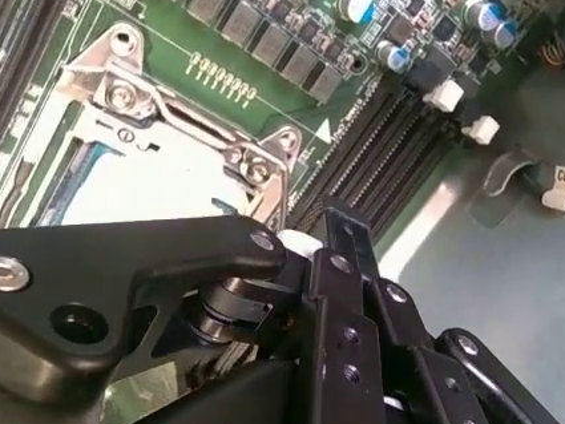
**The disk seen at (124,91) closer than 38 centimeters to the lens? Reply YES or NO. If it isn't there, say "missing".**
missing

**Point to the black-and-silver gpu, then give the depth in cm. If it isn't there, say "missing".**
missing

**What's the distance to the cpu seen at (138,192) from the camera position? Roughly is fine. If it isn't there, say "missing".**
16 centimeters

